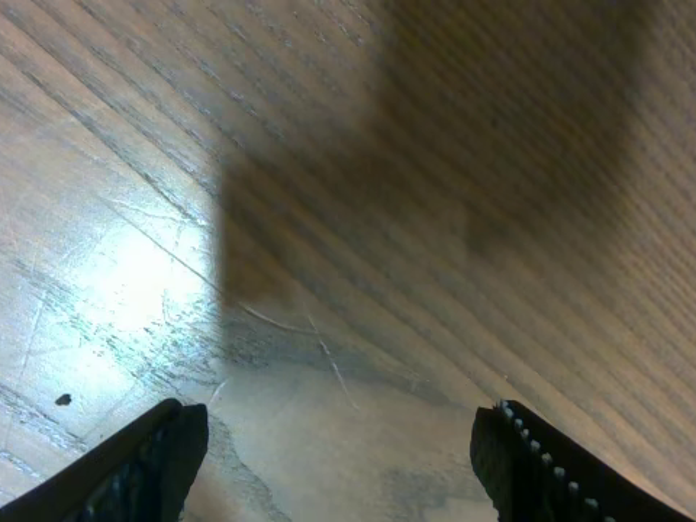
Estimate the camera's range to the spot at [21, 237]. Around 11.9 cm
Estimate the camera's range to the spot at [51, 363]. Around 12.8 cm
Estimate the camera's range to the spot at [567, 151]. Around 13.1 cm
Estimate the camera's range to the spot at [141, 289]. Around 12.6 cm
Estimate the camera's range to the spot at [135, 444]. Around 7.3 cm
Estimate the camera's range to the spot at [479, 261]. Around 13.6 cm
